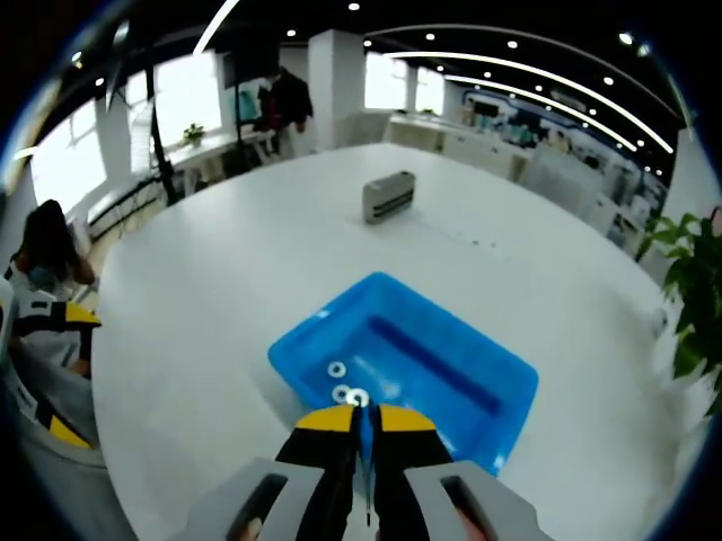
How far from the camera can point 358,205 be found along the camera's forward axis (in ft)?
1.418

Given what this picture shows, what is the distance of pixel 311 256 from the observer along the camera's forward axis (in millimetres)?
315

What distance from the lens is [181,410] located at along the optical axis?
15.1 cm

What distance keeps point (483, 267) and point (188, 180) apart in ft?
6.597

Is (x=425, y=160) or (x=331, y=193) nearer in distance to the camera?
(x=331, y=193)

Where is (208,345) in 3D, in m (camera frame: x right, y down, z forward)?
(-0.163, 0.061, 0.207)

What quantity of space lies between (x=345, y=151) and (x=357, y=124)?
73.0 centimetres

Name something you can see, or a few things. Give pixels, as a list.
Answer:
- washer (358, 397)

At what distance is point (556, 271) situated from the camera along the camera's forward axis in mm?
316

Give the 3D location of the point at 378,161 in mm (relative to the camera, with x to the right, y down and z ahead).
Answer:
(46, -400, 683)

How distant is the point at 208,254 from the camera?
32.0cm

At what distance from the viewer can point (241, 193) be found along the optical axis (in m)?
0.502

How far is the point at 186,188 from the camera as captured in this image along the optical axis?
135.4cm

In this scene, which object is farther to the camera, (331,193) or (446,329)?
(331,193)

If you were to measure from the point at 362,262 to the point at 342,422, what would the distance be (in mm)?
241

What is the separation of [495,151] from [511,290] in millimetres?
2256

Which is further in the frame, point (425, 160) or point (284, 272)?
point (425, 160)

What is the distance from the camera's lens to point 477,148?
187.8 centimetres
